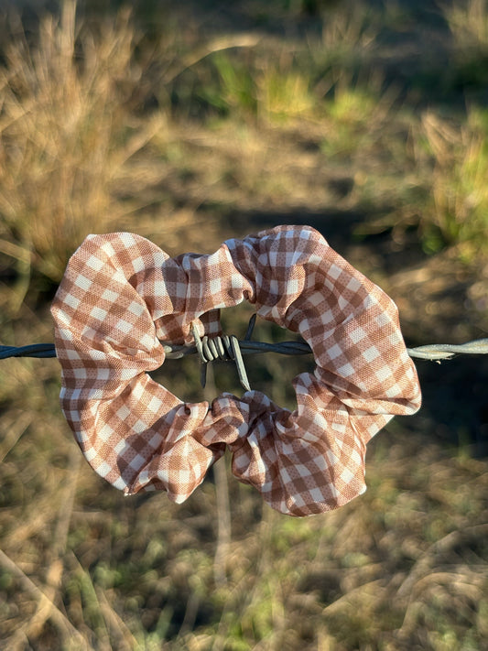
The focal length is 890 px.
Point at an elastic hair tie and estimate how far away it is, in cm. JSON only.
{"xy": [252, 427], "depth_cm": 29.1}
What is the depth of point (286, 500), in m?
0.284
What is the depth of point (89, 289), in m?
0.266
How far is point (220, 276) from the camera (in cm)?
26.5
